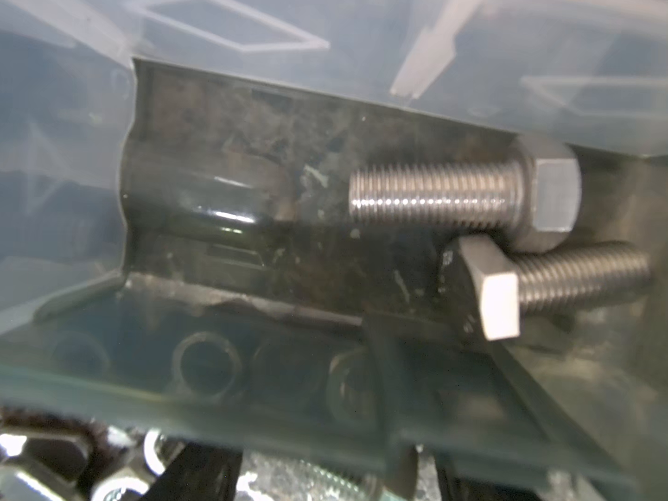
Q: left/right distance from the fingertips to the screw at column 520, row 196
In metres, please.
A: 0.042 m right
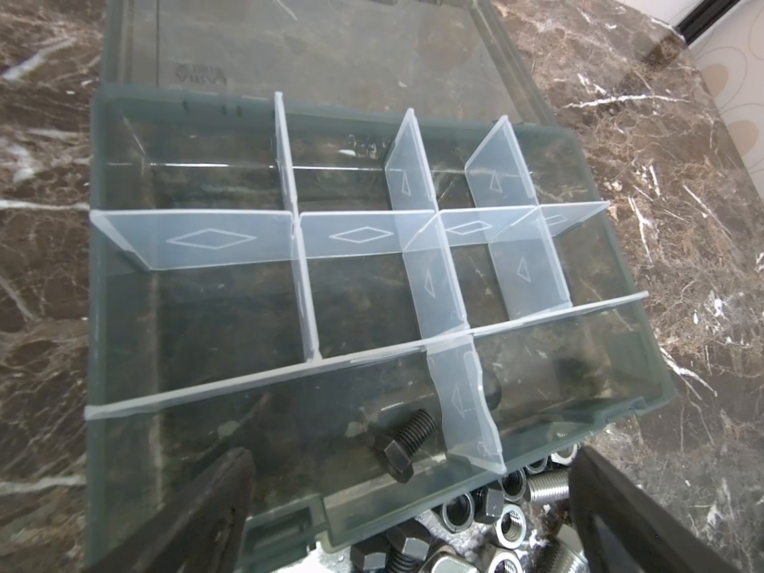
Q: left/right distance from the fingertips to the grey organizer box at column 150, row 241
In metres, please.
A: 0.111 m left
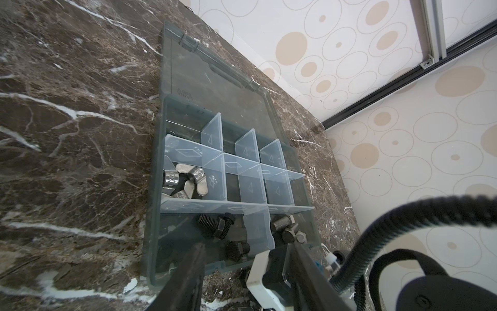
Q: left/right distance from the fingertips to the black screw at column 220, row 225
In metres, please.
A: 0.033 m left
